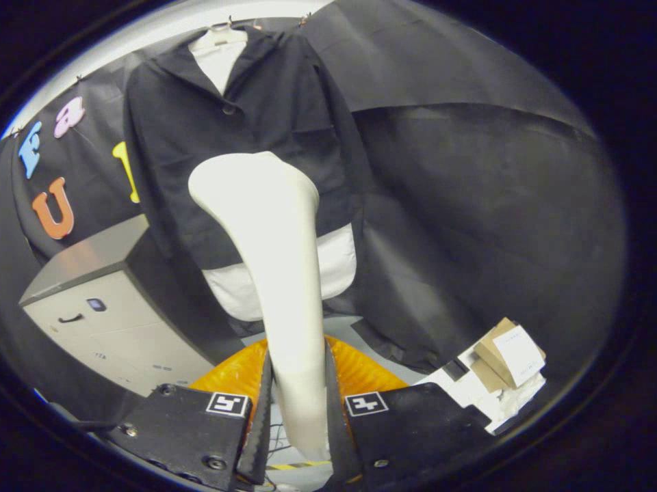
How far off is the black jacket located at (242, 130) from whoever took this picture?
30.9 cm
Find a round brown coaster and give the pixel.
round brown coaster not found
